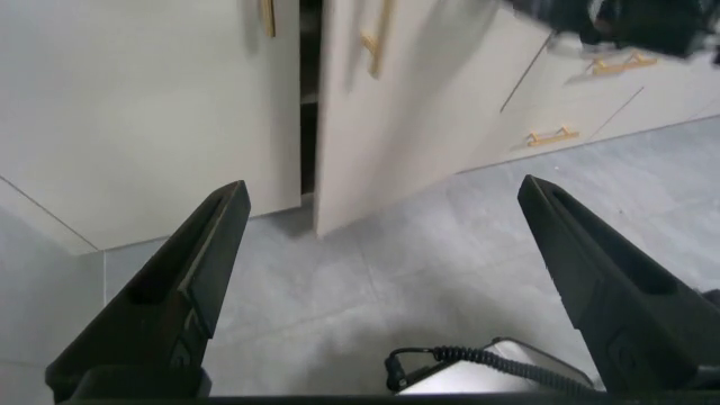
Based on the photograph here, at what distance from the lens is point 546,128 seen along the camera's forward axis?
2.917ft

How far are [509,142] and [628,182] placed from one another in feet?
1.726

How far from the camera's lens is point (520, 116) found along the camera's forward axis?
31.25 inches

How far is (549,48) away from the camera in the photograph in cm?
60.5

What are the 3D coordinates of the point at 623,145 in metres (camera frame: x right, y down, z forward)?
(0.884, -0.196, 1.200)

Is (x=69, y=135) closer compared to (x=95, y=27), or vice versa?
(x=95, y=27)

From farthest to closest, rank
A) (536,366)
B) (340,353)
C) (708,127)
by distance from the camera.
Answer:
(708,127)
(340,353)
(536,366)

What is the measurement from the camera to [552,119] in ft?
2.828

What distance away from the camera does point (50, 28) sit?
1.112ft

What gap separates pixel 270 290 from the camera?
797 millimetres

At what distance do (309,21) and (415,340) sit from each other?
2.126 feet

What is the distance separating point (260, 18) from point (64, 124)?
0.260 m

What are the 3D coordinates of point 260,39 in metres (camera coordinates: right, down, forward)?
(-0.112, -0.192, 0.426)

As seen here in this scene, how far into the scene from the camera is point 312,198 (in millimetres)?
815

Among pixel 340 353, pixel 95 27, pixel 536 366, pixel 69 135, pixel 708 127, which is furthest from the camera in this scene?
pixel 708 127

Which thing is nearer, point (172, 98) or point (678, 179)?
point (172, 98)

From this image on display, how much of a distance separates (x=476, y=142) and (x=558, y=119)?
0.243 m

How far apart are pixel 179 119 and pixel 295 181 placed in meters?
0.263

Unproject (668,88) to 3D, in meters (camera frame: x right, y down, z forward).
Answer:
(0.798, -0.298, 0.926)

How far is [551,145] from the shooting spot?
1.013 metres

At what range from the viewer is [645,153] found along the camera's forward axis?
1195 millimetres

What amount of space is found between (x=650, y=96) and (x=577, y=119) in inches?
8.54

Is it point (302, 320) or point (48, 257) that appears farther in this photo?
point (302, 320)
